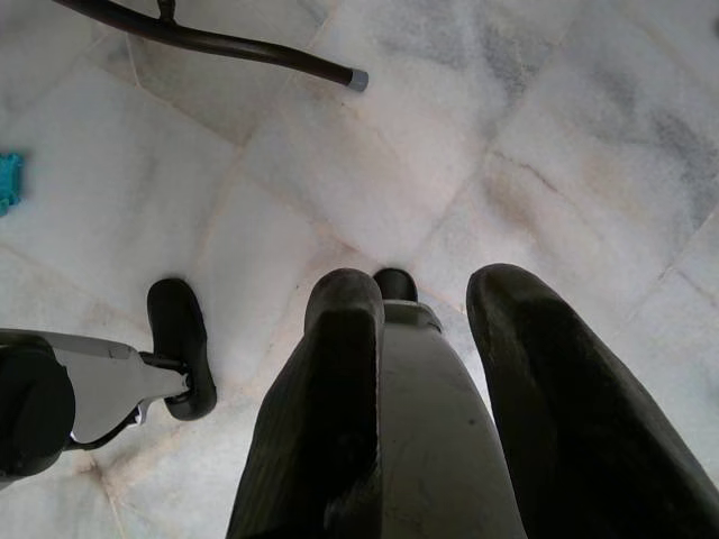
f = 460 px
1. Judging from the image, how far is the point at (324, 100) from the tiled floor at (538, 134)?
28.5 centimetres
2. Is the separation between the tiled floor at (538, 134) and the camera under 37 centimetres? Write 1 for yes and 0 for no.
0
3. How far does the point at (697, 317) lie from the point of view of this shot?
59.6 centimetres
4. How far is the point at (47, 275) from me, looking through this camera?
64.1 centimetres
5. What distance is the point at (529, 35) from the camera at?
58.5 centimetres
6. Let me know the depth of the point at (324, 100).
60.3 centimetres
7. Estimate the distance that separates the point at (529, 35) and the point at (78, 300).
71.0 centimetres
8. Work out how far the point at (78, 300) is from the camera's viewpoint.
64.1 centimetres
